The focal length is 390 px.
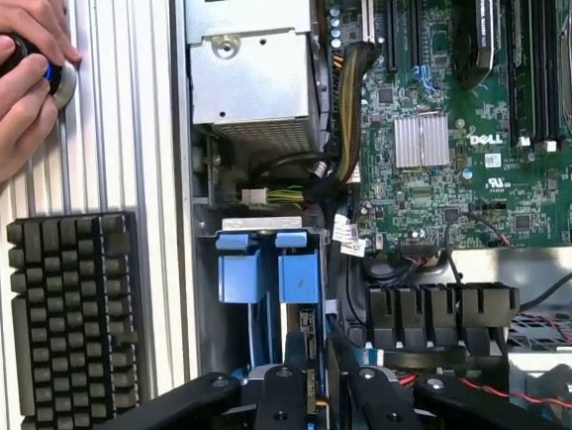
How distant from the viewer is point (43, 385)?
1.226 ft

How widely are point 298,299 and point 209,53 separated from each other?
0.466 feet

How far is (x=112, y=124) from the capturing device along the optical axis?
40.0cm

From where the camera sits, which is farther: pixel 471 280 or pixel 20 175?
pixel 20 175

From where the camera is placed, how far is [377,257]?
0.348 m

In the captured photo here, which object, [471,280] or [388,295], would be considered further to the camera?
[471,280]

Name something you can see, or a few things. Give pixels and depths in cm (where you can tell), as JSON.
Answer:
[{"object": "disk", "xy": [310, 391]}, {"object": "keyboard", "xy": [71, 320], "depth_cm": 36.5}]

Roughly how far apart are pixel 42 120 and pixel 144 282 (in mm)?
181

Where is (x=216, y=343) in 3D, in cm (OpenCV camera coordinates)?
(-4.2, 7.8, 23.4)

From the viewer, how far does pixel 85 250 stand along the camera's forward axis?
1.189ft

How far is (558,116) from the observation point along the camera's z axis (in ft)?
1.057

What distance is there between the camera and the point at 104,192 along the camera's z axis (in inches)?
15.75

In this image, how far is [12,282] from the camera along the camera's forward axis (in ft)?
1.230

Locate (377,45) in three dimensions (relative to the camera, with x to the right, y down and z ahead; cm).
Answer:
(7.9, -14.6, 33.7)

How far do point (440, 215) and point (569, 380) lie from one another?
16.4 cm

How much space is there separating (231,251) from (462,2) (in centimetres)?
25.9

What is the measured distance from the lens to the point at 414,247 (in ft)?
1.102

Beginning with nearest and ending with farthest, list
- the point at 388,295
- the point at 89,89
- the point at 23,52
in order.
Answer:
the point at 388,295 < the point at 23,52 < the point at 89,89
